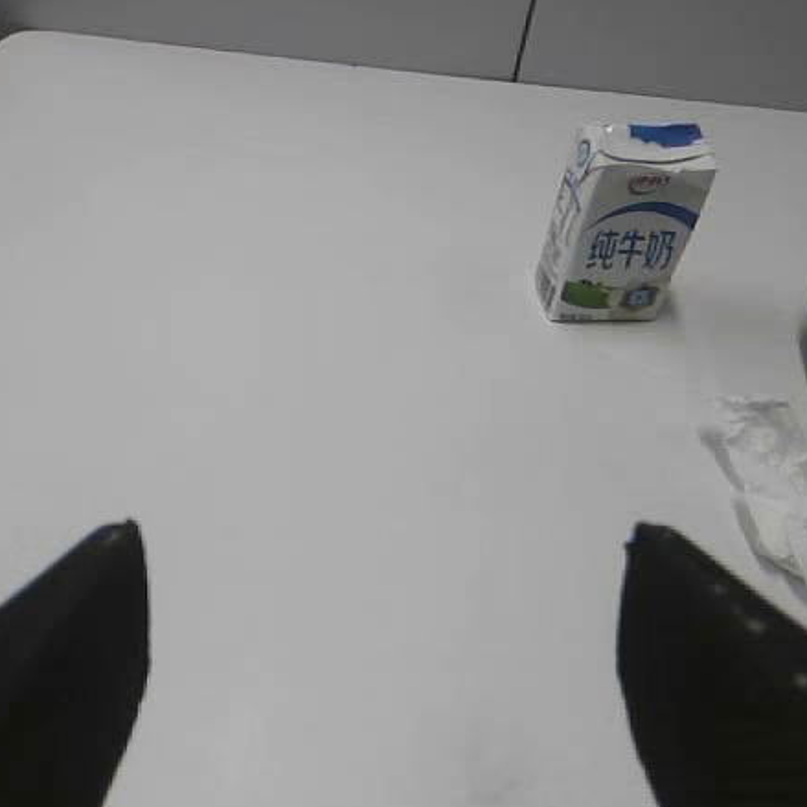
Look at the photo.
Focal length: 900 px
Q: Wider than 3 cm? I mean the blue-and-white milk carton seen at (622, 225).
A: yep
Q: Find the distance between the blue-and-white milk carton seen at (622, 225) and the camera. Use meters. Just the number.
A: 0.47
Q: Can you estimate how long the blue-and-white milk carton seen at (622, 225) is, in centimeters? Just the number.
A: 11
